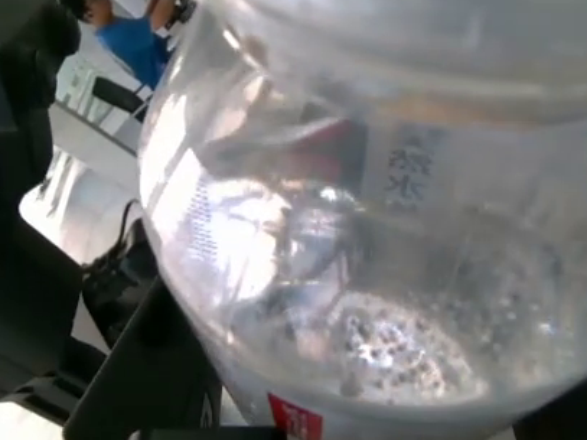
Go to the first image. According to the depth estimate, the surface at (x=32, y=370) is 21.9 cm from the camera.
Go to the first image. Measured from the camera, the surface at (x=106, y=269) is 54.4 cm away.
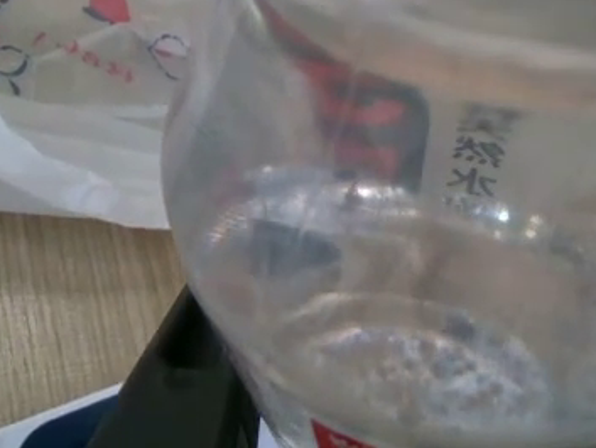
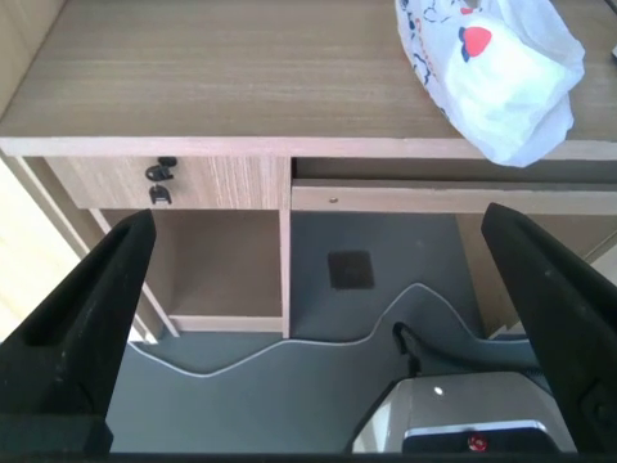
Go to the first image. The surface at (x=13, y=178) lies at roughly 16.7 cm from the camera.
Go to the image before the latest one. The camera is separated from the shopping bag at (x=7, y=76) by 29.6 cm.
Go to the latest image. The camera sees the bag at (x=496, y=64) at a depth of 37.0 cm.
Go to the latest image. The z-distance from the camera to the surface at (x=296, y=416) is 94.2 cm.
